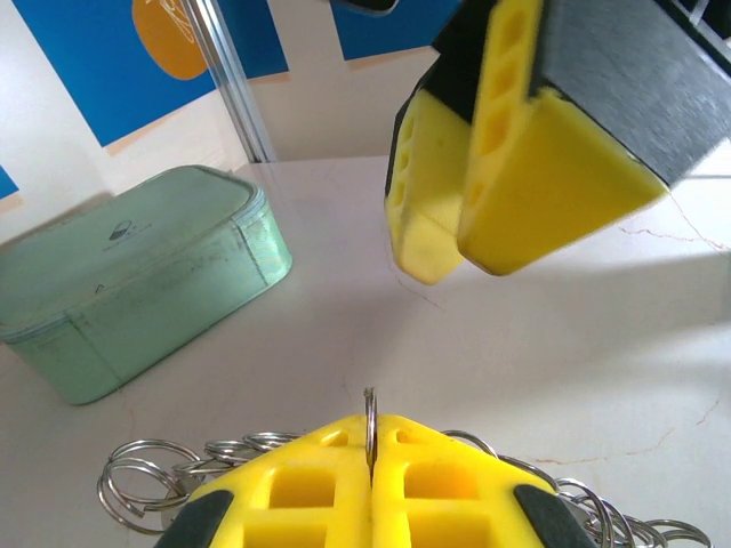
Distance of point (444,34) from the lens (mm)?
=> 147
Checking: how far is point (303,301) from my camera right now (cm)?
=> 42.9
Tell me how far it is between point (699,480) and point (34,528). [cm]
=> 40.2
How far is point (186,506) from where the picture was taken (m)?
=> 0.062
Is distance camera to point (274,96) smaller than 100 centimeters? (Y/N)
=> Y
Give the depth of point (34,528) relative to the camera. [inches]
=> 11.8
